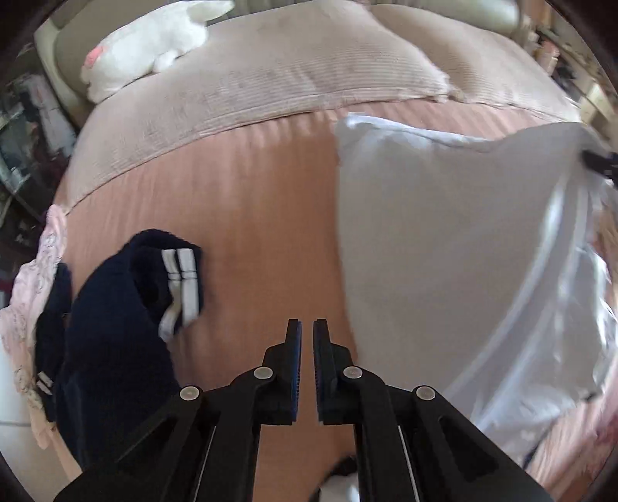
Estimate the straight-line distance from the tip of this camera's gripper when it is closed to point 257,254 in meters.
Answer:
0.098

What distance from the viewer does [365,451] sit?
0.149 ft

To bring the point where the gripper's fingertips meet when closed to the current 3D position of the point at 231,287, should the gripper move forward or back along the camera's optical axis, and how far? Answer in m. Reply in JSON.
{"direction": "forward", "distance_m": 0.068}

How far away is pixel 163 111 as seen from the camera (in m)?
0.257

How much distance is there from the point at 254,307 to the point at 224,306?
0.027 meters

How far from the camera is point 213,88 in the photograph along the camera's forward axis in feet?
0.856

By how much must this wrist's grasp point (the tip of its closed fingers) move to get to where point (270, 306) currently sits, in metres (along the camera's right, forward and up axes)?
(-0.029, 0.059, -0.001)

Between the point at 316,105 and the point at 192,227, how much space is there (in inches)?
8.06

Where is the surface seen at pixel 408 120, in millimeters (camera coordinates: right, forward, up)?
(135, 248, 186)

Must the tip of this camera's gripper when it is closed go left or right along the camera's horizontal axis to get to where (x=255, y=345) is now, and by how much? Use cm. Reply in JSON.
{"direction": "left", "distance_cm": 3.9}

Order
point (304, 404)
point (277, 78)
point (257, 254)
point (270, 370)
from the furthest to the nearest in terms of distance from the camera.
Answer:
point (277, 78), point (257, 254), point (304, 404), point (270, 370)

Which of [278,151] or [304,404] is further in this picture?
[278,151]

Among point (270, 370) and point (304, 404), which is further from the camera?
point (304, 404)

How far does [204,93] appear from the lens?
0.260 m

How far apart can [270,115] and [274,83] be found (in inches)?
2.50

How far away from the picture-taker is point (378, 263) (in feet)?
0.610

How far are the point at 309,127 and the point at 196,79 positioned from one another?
0.234 meters

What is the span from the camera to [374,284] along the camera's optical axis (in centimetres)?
18.4

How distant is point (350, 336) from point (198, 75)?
449mm

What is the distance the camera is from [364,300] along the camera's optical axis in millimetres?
183

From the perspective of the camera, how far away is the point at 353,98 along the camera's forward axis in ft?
0.795

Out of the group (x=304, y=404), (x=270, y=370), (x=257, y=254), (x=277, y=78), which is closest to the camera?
(x=270, y=370)

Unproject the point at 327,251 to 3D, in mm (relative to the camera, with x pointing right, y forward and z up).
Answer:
(19, 206, 10)

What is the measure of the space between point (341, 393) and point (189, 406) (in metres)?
0.052

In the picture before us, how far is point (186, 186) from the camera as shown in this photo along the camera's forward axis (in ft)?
0.808

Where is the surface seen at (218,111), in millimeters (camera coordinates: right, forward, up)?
(-113, 248, 196)

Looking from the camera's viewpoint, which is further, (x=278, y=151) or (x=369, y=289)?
(x=278, y=151)
